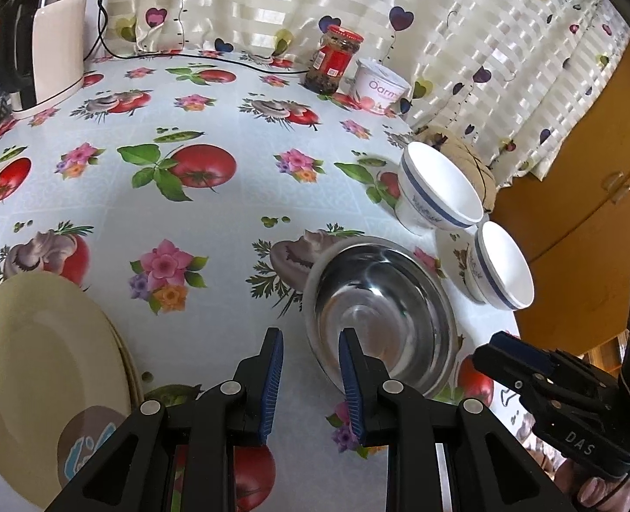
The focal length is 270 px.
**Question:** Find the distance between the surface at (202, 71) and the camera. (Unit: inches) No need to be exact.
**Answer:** 14 in.

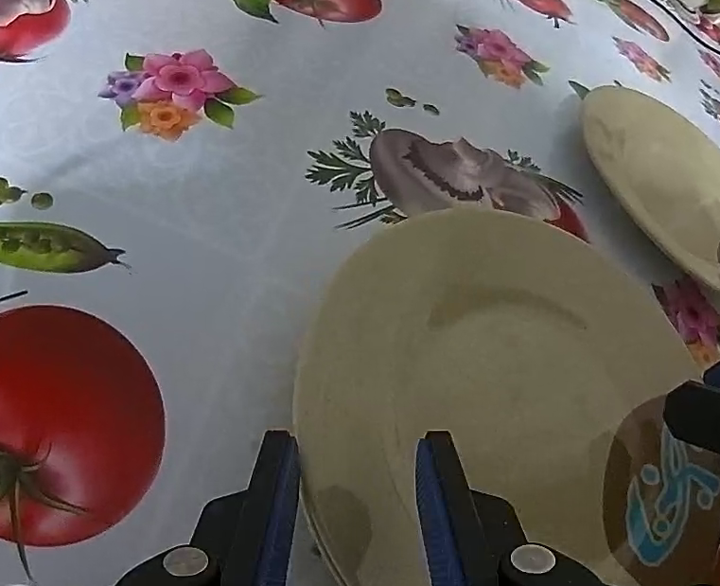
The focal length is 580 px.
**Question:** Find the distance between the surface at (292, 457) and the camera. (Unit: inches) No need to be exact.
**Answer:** 4 in.

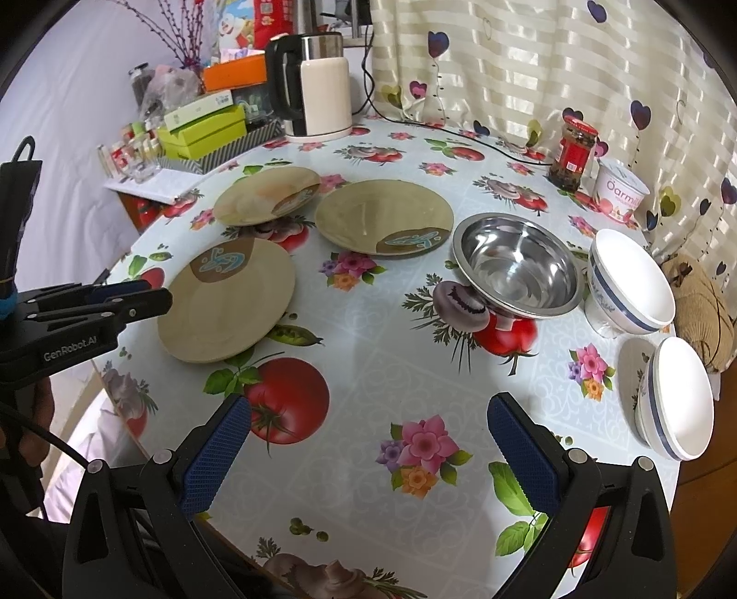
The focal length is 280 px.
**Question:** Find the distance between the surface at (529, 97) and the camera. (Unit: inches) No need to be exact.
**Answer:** 15 in.

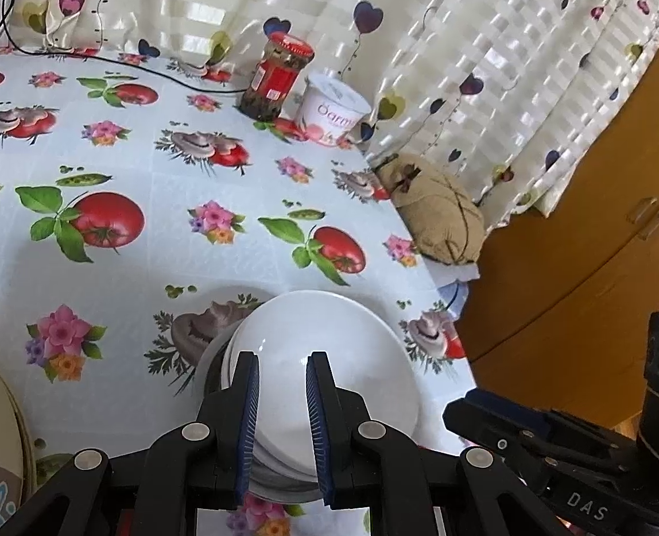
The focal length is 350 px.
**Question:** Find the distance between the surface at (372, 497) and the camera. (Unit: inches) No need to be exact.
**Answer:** 3 in.

